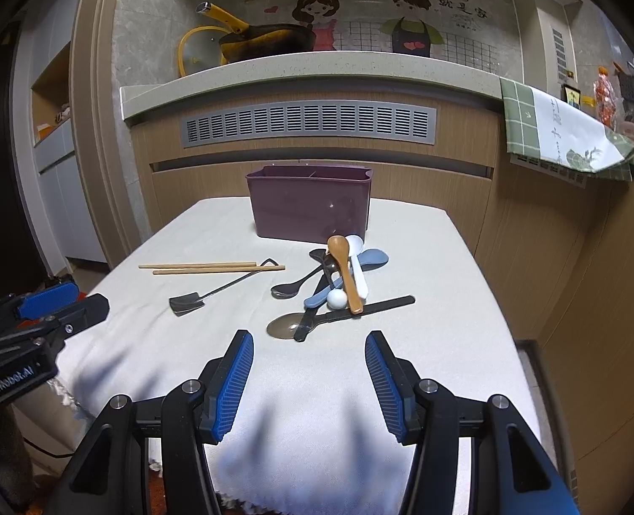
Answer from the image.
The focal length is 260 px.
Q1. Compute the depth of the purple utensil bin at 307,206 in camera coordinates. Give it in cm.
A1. Approximately 37.4 centimetres.

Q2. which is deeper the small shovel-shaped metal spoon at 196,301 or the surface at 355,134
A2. The surface at 355,134.

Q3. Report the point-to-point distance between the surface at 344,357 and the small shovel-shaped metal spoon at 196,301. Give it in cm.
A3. Approximately 18.9 centimetres.

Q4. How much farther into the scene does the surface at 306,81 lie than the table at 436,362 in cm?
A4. Approximately 24.1 centimetres.

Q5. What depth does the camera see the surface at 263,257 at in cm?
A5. Approximately 37.2 centimetres.

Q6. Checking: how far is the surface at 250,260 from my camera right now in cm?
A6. Approximately 36.5 centimetres.

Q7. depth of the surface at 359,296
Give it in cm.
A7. Approximately 27.0 centimetres.

